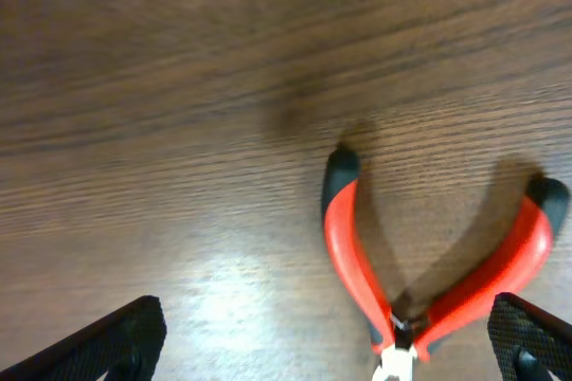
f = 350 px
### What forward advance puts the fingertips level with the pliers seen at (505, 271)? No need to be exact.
It's 0.02m.

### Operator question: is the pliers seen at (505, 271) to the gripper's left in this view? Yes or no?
No

